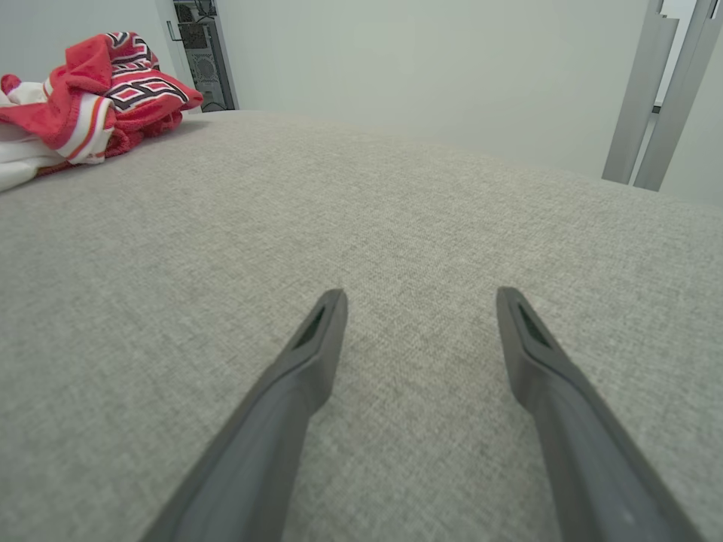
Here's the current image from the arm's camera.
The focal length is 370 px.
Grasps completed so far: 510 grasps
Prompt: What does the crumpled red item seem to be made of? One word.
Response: Fabric

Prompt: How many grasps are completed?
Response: So far, 510 grasps have been completed.

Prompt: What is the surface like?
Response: Flat, speckled grey surface

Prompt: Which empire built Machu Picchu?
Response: The Inca Empire built Machu Picchu.

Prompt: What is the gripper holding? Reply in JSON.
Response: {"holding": null}

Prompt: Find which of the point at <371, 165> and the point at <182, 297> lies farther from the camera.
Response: The point at <371, 165>

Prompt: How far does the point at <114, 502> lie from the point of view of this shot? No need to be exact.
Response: 86 millimetres

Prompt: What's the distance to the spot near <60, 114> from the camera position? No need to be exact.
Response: 260 millimetres

